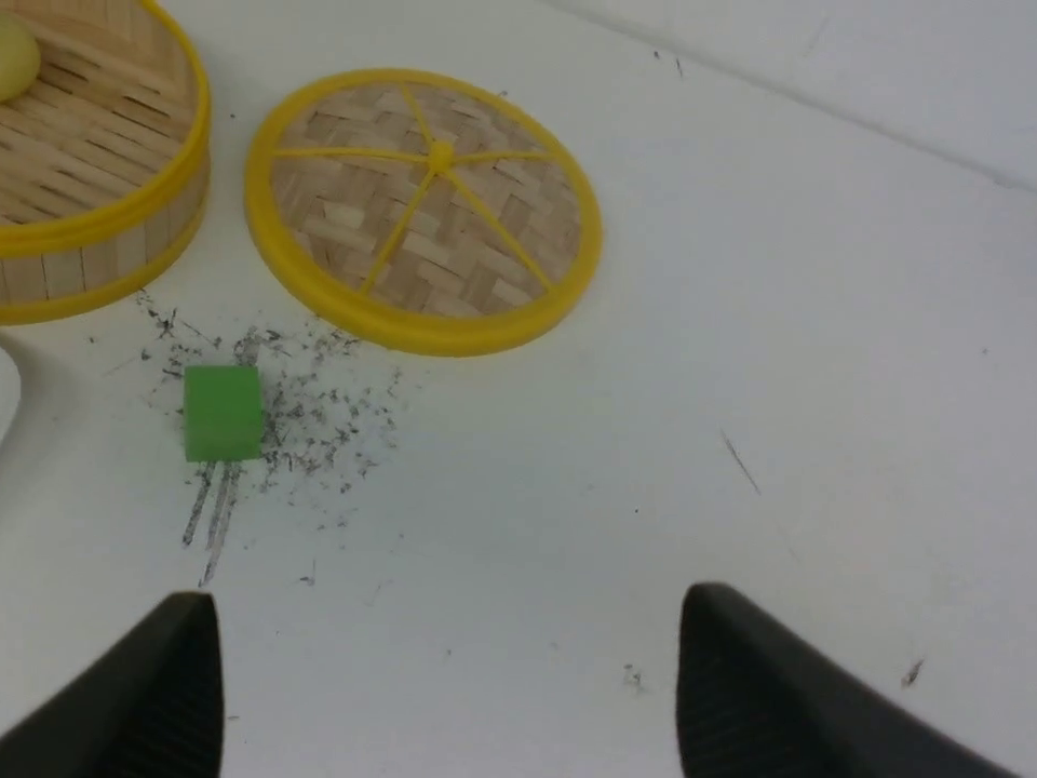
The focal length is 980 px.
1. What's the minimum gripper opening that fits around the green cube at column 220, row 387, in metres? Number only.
0.036
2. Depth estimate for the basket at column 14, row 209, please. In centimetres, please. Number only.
50.3
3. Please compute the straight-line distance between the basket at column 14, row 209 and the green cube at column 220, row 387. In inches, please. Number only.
5.9
